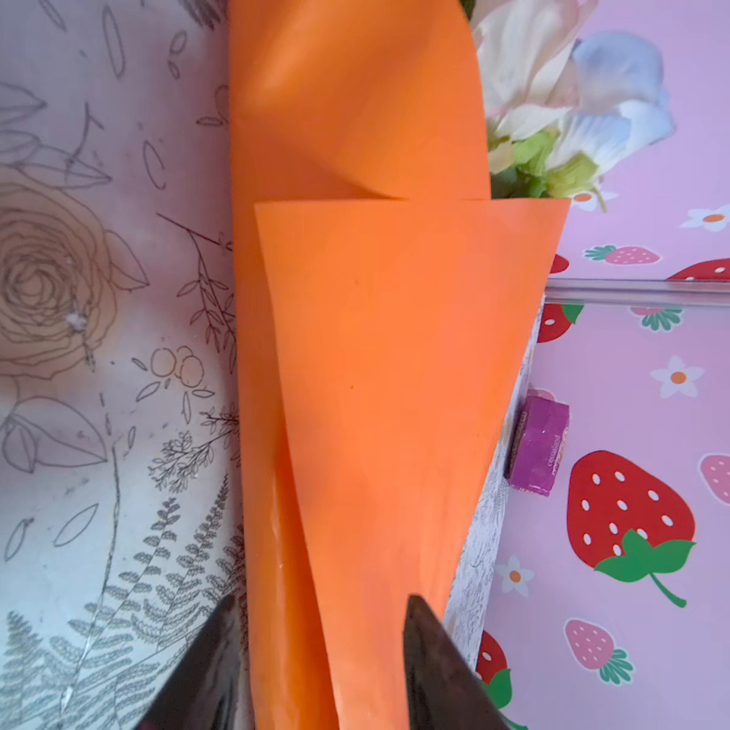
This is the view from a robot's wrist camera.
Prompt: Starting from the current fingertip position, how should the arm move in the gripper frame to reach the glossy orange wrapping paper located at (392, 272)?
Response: Expressed in the hand's own frame, the displacement to the glossy orange wrapping paper is 2.6cm right, 5.4cm up and 8.8cm forward.

